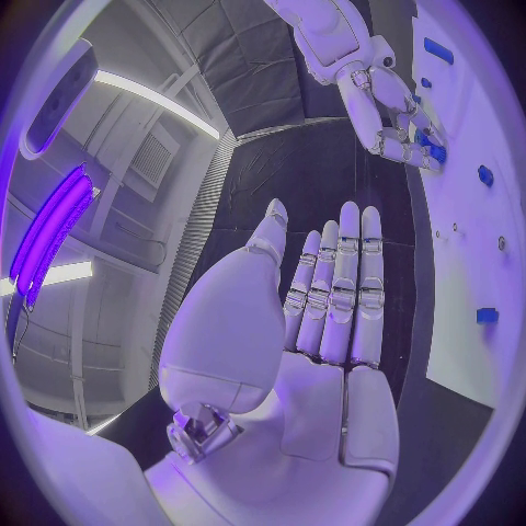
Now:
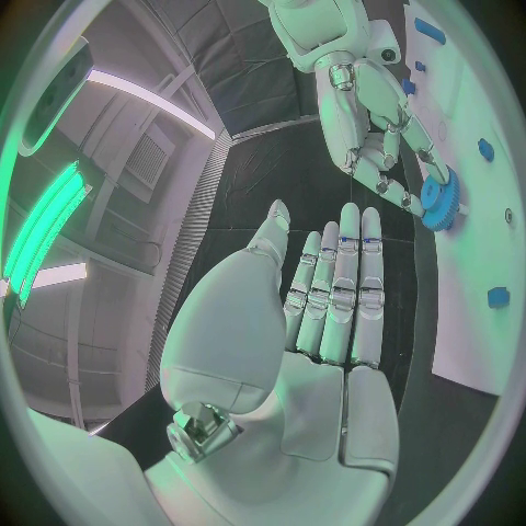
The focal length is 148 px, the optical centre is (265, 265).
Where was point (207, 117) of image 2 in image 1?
[212, 117]
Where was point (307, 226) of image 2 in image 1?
[308, 227]
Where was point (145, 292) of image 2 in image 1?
[149, 290]
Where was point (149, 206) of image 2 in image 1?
[154, 205]
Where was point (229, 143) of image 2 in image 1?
[234, 143]
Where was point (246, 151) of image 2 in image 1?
[250, 152]
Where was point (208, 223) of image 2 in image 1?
[213, 223]
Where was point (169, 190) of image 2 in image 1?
[173, 189]
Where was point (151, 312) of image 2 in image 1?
[156, 310]
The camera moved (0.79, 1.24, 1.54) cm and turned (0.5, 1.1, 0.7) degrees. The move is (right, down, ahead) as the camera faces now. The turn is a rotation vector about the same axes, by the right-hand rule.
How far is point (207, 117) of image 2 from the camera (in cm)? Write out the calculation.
Match in image 1: (212, 117)
Lens distortion: too large to triangulate
Depth ~ 200.1 cm
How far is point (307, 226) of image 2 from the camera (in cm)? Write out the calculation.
Match in image 1: (308, 227)
Lens distortion: too large to triangulate
Depth ~ 74.9 cm
